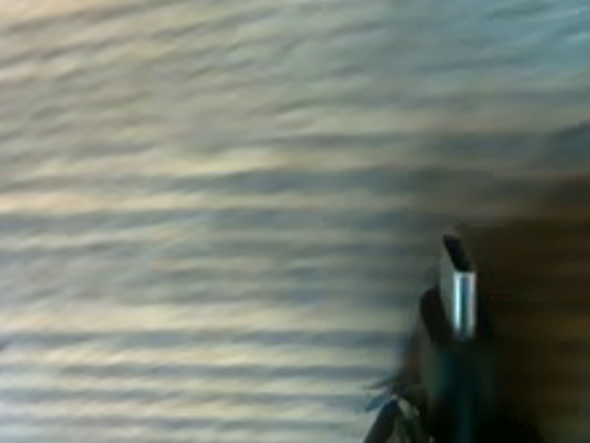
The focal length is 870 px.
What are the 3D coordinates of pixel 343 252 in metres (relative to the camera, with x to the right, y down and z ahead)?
(0.006, 0.003, 0.097)

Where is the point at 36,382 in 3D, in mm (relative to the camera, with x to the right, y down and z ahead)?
(-33, 21, 127)

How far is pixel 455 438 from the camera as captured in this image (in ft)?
0.277

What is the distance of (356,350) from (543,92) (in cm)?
3.9

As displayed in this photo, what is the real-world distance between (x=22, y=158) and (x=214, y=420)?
40mm

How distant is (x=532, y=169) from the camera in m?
0.083

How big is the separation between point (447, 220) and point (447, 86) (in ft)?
0.048

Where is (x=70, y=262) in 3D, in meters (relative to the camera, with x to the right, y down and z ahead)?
(-0.026, 0.005, 0.115)

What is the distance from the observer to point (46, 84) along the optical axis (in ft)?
0.343

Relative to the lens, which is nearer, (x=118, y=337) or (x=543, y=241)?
(x=543, y=241)

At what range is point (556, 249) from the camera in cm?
8.6

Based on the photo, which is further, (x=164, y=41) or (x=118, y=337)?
(x=118, y=337)

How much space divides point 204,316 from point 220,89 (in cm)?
2.9

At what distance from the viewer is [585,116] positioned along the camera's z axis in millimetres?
79

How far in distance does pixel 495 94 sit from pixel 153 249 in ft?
0.153

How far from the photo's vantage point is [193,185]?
0.335ft

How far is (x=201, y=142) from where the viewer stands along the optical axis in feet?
0.325

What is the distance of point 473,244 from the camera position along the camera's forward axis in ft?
0.294

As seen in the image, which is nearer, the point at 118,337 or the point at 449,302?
the point at 449,302

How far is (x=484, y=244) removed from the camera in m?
0.089

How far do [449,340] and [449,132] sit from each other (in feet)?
0.071
